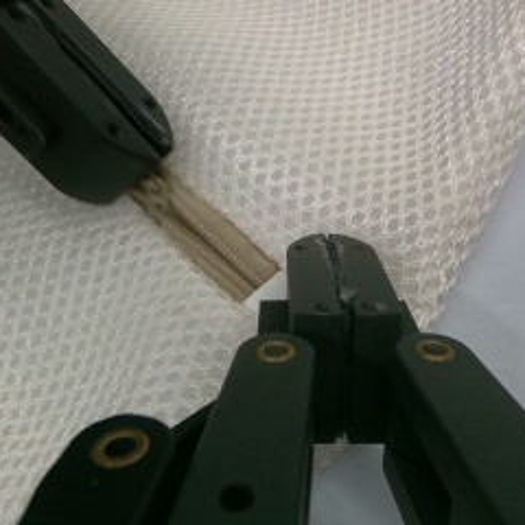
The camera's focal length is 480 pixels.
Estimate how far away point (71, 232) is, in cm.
11.8
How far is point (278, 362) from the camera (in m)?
0.067
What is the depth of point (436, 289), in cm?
9.8
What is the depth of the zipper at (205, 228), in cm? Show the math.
Physical size ≈ 1.3 cm
Edges: (184, 251), (219, 214)
Size in pixels = √((219 − 184)² + (251 − 214)²) = 51 px
Distance from the camera = focal length × physical size ÷ size in pixels = 480 × 1.3 ÷ 51 = 12.2 cm
